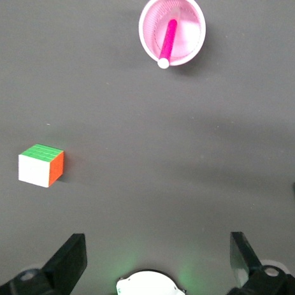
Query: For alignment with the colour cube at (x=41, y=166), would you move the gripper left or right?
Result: Pretty sure it's left.
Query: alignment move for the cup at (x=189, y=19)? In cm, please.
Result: Approximately 3.3 centimeters right and 26.2 centimeters up.
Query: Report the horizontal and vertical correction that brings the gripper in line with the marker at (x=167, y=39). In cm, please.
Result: Correction is 0.1 centimeters right and 20.4 centimeters up.
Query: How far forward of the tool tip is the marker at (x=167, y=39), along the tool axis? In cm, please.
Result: 19.0 centimeters or so.
